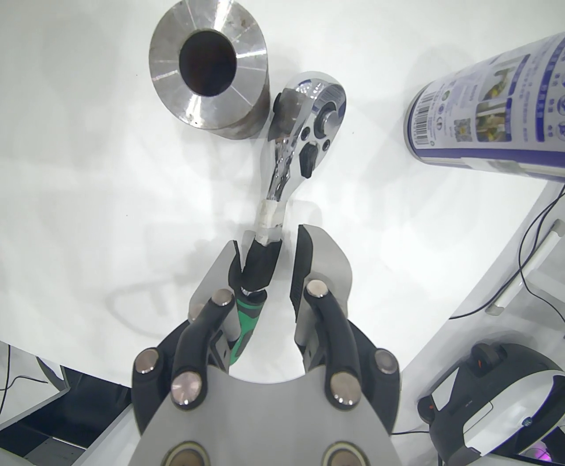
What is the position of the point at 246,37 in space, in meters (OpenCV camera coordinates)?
(-0.010, -0.061, 0.062)

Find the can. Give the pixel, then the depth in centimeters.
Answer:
[486,129], 6.7 centimeters

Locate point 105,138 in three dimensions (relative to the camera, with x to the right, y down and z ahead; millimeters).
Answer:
(-100, -55, 118)

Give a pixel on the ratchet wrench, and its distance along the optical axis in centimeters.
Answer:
[304, 145], 9.5 centimeters

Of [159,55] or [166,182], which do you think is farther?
[166,182]

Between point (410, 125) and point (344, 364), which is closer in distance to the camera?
point (344, 364)

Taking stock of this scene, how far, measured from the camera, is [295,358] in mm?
183

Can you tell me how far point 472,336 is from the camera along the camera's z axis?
927 mm

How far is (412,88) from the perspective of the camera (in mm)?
106

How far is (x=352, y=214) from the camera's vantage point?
0.133 metres

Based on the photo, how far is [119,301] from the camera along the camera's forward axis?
0.162m

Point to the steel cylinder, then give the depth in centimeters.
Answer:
[246, 106], 6.9 centimeters

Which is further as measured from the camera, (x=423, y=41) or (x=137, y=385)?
(x=423, y=41)

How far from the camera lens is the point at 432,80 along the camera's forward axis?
0.104 metres

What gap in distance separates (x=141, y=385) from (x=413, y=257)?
0.525 feet

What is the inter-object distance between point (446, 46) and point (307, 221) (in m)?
0.120

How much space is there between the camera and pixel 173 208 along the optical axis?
0.438 ft

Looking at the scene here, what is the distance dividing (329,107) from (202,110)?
0.176 feet

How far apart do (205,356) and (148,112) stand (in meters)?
0.125

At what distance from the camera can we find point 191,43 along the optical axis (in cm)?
6.4
